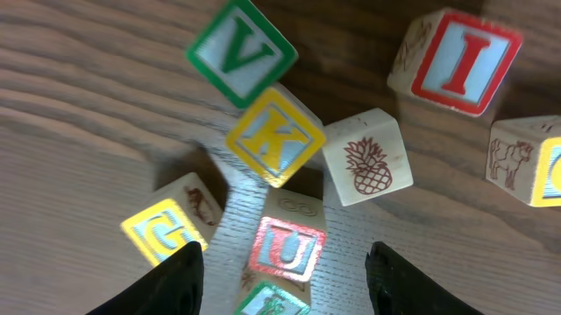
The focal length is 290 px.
(1) Starting from the current fingertip position, how should the arm move in the gripper frame to reach the yellow-faced cube @ 275,139?
Solution: Looks like 0.2cm to the left, 3.0cm up and 3.2cm forward.
(2) Left/right offset of the pineapple-picture cube @ 365,153 with respect to the end effector?
Solution: It comes to 3.3cm to the right.
(3) how far ahead of the gripper tips is the pineapple-picture cube @ 365,153 along its axis
Solution: Still 3.0cm.
